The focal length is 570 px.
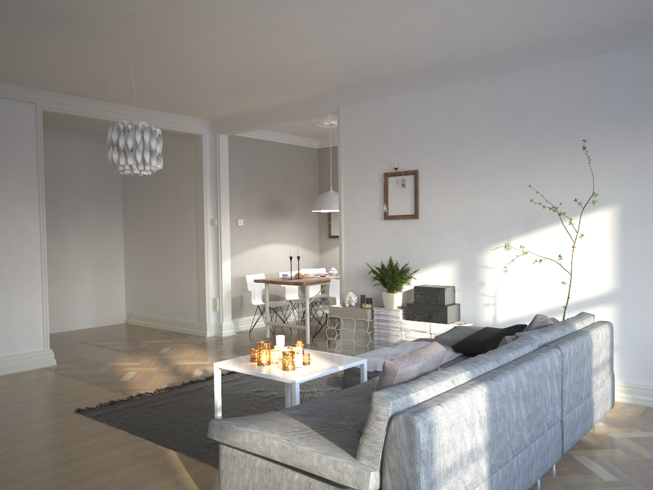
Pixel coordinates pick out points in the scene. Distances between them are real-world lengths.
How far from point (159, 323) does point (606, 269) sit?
19.3 feet

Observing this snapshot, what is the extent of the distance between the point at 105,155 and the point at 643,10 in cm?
707

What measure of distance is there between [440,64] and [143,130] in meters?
2.67

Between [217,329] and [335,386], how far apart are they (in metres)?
2.97

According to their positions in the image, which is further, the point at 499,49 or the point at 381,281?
the point at 381,281

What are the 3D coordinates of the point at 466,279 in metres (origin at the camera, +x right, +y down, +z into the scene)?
(1.27, 0.23, 5.13)

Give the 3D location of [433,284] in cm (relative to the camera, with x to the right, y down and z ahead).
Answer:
(102, 29, 535)

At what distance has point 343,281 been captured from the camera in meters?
6.04

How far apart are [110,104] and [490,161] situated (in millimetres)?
4095

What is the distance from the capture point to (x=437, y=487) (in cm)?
199

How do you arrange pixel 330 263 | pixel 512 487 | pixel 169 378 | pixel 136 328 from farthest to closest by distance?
1. pixel 330 263
2. pixel 136 328
3. pixel 169 378
4. pixel 512 487

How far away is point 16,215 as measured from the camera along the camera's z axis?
5562 mm

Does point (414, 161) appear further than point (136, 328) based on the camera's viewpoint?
No

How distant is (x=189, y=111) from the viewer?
22.0ft

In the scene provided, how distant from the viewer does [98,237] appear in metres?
8.29

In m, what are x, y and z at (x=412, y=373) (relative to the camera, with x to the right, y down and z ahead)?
(0.35, 0.49, 2.31)

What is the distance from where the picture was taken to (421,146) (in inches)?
212

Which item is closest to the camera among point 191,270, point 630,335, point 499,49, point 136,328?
point 630,335

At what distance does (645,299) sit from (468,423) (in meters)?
2.76

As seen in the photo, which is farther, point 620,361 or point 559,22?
point 620,361

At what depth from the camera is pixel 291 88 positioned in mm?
5707

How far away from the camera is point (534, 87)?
4674 millimetres

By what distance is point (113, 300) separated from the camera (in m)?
8.48
